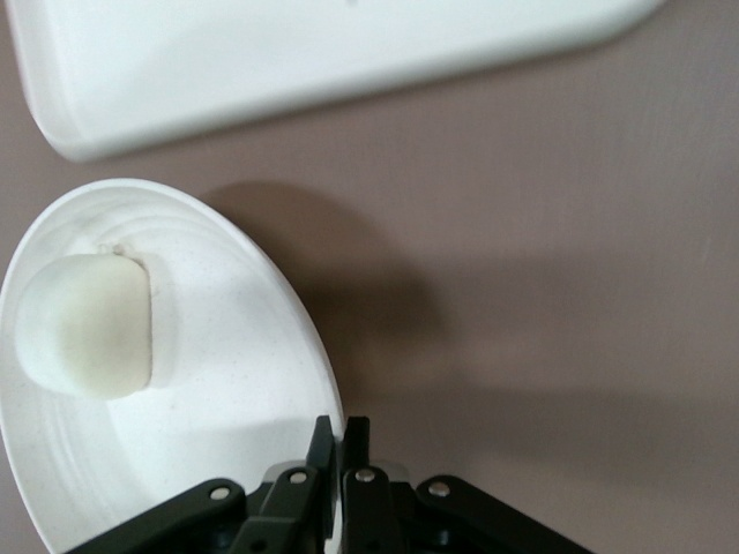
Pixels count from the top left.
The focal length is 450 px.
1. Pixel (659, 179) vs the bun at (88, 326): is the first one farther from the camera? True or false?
false
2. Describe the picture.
A black gripper reaches over the edge of a round white dish holding a pale, rounded bun-like item, with a white tray-like object nearby on a brownish surface.
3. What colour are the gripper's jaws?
The gripper's jaws are black.
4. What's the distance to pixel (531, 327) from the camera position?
about 16.3 cm
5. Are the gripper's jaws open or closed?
Nearly or fully closed
